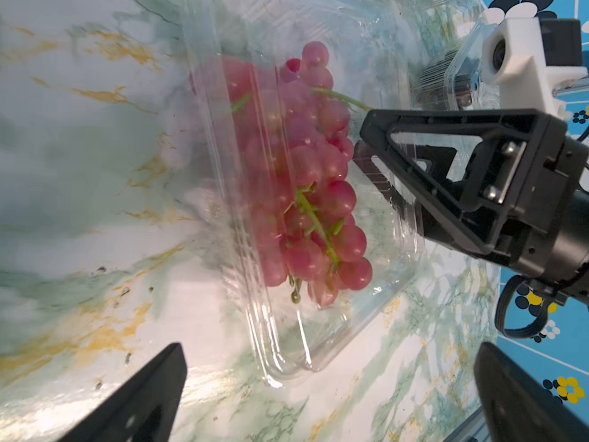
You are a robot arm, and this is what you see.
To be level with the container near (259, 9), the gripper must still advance 162 millimetres.
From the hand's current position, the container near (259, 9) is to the left.
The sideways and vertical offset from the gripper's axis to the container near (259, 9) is 43 millimetres to the left and 100 millimetres up.
